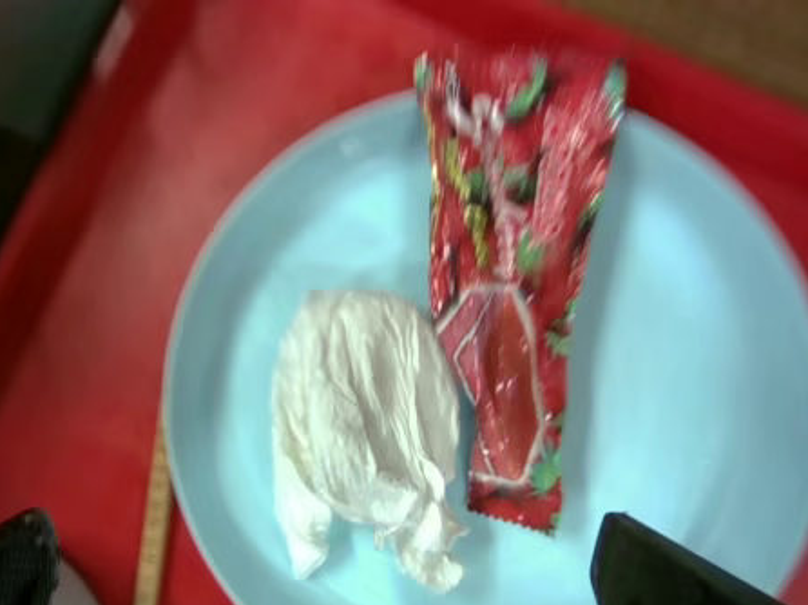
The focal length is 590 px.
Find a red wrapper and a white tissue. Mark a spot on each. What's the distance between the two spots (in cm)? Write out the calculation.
Red wrapper: pixel (520, 109), depth ~ 15.5 cm
White tissue: pixel (363, 386), depth ~ 16.4 cm
Difference across the image ~ 8.5 cm
Depth difference = 16.4 - 15.5 = 0.9 cm
Total distance = sqrt(difference across the image**2 + depth difference**2) = sqrt(8.5**2 + 0.9**2) = 8.5 cm
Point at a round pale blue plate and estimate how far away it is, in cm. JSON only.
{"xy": [698, 441], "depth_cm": 16.5}
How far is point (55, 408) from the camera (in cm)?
20.5
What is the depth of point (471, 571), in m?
0.179
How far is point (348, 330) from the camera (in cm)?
16.8
